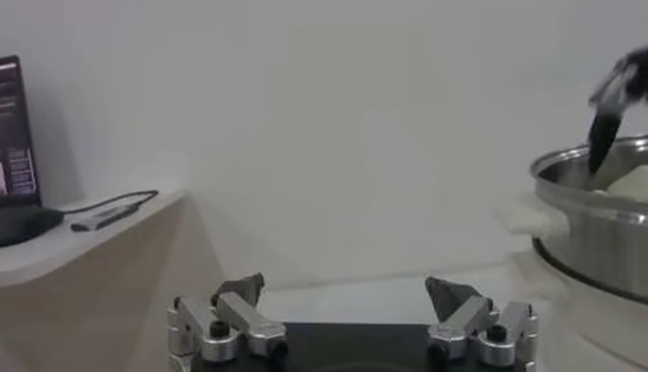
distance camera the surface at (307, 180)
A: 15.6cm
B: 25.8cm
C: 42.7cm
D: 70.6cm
D
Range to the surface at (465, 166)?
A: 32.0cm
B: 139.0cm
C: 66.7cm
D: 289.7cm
C
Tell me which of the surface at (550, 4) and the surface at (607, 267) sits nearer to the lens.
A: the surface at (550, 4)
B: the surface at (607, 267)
B
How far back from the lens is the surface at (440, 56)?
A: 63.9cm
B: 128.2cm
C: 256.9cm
A
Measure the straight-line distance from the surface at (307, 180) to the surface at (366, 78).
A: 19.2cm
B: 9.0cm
A
